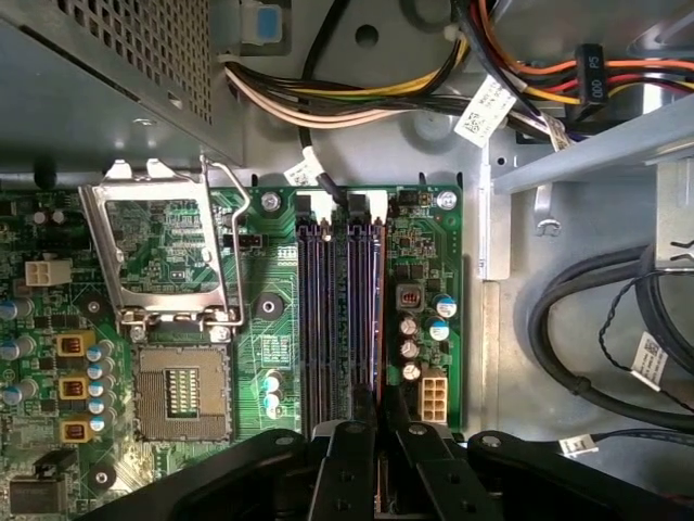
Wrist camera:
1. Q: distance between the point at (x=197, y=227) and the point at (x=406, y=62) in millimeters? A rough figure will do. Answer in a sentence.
The point at (x=406, y=62) lies at a distance from the point at (x=197, y=227) of about 113mm.
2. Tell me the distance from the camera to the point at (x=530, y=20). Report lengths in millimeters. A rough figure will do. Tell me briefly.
The point at (x=530, y=20) appears at a camera distance of 134mm.
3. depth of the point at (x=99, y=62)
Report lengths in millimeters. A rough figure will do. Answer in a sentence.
The point at (x=99, y=62) has a depth from the camera of 81mm.
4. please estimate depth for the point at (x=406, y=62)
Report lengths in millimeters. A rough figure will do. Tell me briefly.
From the lens, the point at (x=406, y=62) is about 182mm away.
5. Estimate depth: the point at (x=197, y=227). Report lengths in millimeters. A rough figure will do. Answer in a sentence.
The point at (x=197, y=227) has a depth from the camera of 178mm.
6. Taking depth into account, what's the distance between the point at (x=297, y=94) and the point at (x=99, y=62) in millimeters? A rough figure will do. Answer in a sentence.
Going straight from the point at (x=297, y=94) to the point at (x=99, y=62) covers 96mm.
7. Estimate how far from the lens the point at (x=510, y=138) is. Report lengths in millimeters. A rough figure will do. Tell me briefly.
The camera depth at the point at (x=510, y=138) is 178mm.
